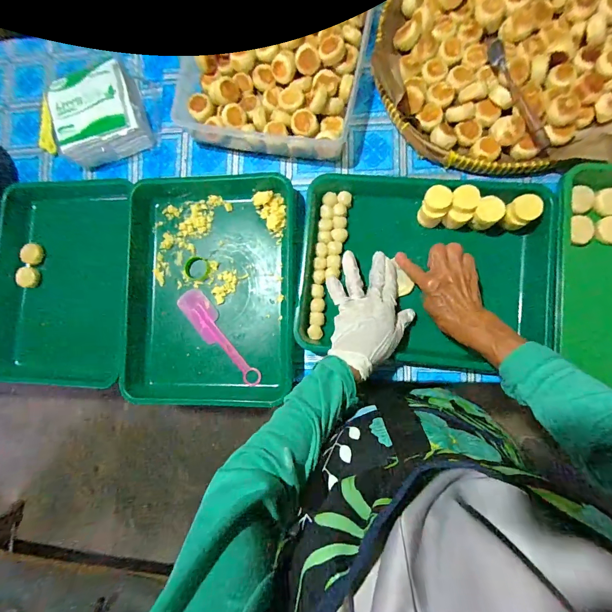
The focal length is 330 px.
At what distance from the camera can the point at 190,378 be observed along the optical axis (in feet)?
1.82

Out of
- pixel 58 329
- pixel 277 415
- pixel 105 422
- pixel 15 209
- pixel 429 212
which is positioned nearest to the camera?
pixel 277 415

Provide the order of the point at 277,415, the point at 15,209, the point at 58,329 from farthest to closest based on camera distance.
the point at 58,329 → the point at 15,209 → the point at 277,415

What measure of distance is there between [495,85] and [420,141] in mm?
138

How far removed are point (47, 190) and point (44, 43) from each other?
306 mm

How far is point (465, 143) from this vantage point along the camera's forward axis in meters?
0.52

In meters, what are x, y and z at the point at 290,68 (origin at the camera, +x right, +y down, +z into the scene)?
(-0.024, -0.376, 0.529)

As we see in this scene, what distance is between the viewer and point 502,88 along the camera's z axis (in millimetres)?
505

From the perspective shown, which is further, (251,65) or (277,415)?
(251,65)

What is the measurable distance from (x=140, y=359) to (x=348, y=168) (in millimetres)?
463

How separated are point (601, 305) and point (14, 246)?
1059mm

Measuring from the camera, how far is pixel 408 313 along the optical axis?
1.642 ft

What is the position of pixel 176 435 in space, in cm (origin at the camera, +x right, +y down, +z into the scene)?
(-53.5, 53.7, 138.2)

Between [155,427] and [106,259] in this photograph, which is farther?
[155,427]

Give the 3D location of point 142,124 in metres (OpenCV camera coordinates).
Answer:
(-0.286, -0.318, 0.586)

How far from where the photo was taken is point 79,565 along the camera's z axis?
976 millimetres

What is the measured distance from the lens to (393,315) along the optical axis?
1.559 ft

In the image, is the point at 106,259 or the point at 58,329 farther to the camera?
the point at 106,259

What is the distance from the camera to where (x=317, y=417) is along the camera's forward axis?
36.7 cm

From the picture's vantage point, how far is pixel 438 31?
1.736ft

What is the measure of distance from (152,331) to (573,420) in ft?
1.89

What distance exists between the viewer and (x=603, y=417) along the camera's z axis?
12.55 inches

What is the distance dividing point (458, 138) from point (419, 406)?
41.0 centimetres
